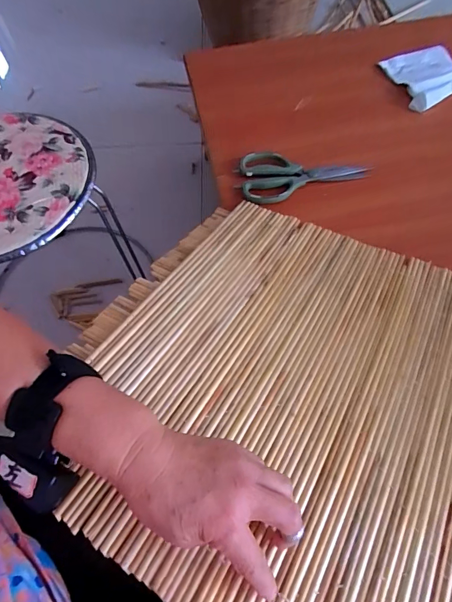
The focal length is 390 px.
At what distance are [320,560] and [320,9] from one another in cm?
184.8

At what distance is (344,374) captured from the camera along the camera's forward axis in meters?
0.41

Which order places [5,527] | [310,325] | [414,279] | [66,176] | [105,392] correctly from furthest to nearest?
[66,176] > [414,279] > [310,325] > [5,527] > [105,392]

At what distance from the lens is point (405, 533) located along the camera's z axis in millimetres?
304

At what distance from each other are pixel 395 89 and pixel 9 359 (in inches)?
33.11

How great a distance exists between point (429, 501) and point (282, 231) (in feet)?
1.26

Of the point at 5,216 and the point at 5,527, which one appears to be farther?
the point at 5,216

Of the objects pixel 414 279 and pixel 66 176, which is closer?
pixel 414 279

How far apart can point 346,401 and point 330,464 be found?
0.225 ft

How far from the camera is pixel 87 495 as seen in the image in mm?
321

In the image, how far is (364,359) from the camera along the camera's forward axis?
0.42 meters

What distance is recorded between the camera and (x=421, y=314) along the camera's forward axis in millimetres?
473

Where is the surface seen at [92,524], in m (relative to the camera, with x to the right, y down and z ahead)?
(-0.108, 0.184, 0.308)

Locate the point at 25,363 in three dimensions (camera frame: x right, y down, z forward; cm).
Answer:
(-13.9, 4.5, 27.3)

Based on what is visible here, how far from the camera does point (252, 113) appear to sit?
74.2 cm

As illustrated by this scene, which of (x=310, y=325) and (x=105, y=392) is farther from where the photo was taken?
(x=310, y=325)

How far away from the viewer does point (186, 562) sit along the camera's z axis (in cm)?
28.9

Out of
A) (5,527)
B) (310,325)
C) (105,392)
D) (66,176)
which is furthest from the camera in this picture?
(66,176)

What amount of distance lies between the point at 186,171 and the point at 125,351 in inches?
29.86

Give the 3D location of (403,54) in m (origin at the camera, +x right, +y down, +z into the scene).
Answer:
(0.365, -0.500, 0.810)

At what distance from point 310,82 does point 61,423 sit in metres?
0.76

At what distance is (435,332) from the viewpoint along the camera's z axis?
1.485ft

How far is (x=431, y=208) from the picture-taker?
58.9 centimetres
